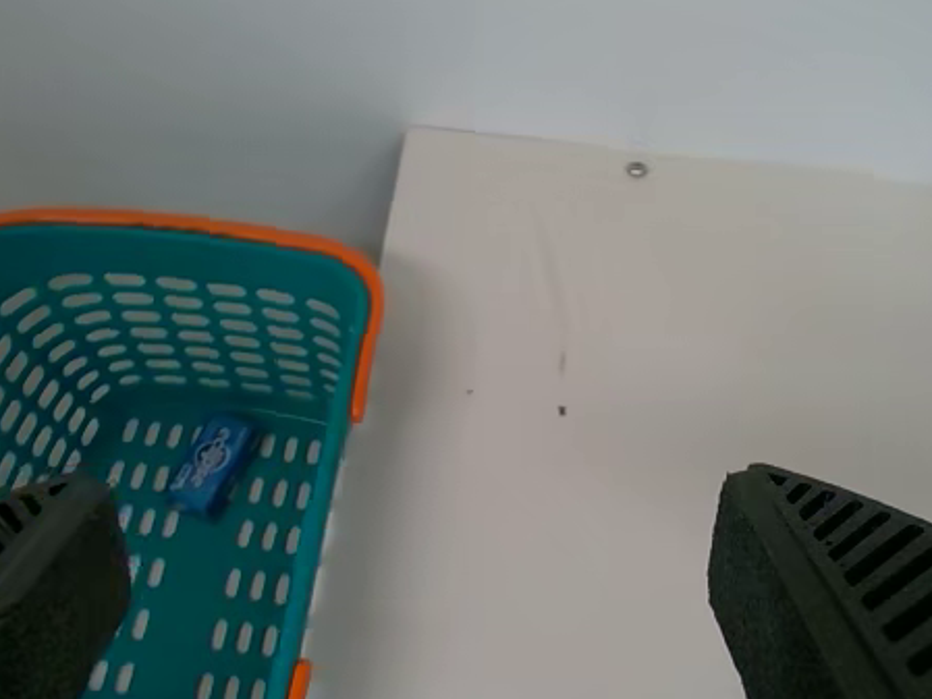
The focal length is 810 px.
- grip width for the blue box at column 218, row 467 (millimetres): 43
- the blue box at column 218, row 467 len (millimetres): 78
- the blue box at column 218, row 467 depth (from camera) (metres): 0.599
